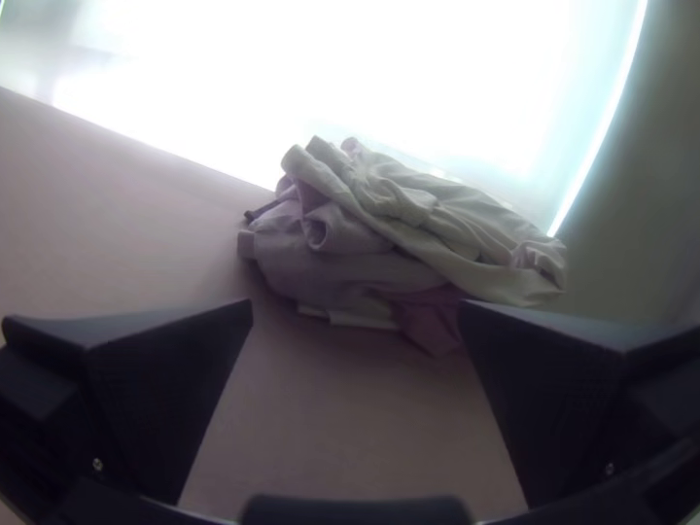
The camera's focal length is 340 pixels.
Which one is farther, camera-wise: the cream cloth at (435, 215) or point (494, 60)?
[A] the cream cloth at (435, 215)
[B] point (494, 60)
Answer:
[B] point (494, 60)
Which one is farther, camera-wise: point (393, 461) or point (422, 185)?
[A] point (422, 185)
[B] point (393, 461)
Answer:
[A] point (422, 185)
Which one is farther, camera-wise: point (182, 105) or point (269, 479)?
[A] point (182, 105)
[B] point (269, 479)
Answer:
[A] point (182, 105)
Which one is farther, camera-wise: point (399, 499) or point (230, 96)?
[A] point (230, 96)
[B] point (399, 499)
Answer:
[A] point (230, 96)
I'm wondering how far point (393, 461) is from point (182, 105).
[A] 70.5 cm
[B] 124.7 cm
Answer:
[A] 70.5 cm
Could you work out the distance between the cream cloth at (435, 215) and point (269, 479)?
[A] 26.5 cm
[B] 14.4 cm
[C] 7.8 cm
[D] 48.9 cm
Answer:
[A] 26.5 cm
